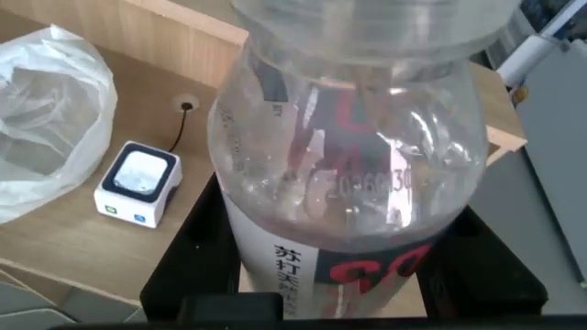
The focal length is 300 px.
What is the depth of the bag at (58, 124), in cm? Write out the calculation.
Real size ≈ 27.7 cm
Opposite edges: (58, 27), (58, 196)
Apparent size = 196 - 27 = 169 px
Distance from the camera = focal length · real size / apparent size = 300 · 27.7 / 169 = 49.2 cm
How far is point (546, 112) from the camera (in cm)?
204.1
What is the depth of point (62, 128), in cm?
53.4
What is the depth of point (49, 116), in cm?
53.4
